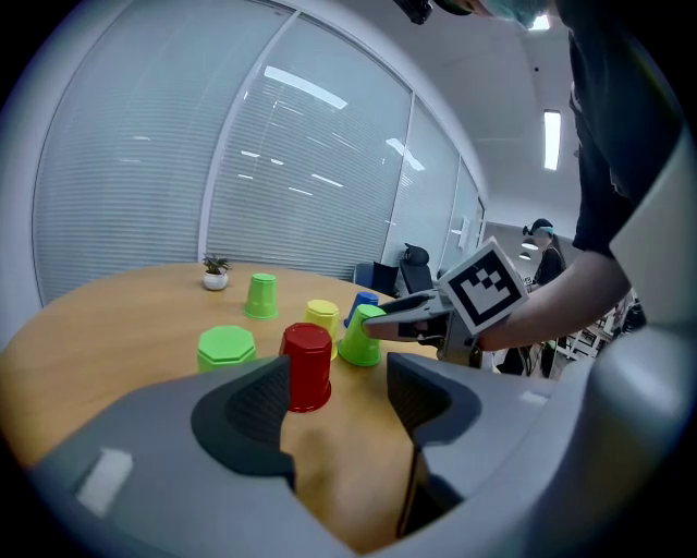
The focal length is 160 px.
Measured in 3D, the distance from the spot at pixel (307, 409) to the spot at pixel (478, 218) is 398.1 centimeters.
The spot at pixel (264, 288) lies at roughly 29.1 centimeters from the camera.
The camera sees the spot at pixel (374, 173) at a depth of 95.9 centimeters.
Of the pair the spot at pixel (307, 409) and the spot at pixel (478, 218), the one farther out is the spot at pixel (478, 218).
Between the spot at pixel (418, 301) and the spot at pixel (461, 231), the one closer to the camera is the spot at pixel (418, 301).
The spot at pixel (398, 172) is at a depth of 107.2 centimeters.
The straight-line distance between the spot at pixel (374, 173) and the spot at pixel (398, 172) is 25.5 centimeters.
